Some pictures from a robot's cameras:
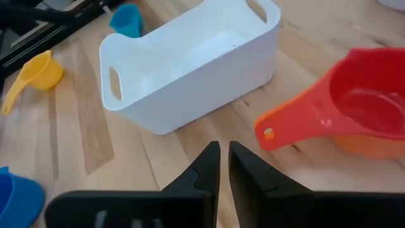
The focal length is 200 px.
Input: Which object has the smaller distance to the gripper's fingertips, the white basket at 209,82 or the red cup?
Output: The white basket.
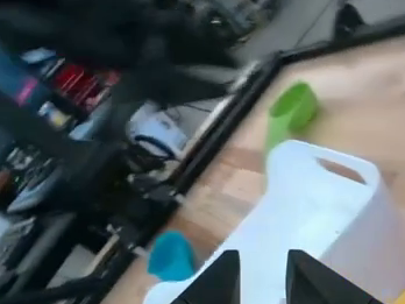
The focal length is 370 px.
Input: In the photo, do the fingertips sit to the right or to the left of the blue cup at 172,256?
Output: Right.
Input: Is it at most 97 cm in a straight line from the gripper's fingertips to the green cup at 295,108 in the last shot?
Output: Yes.
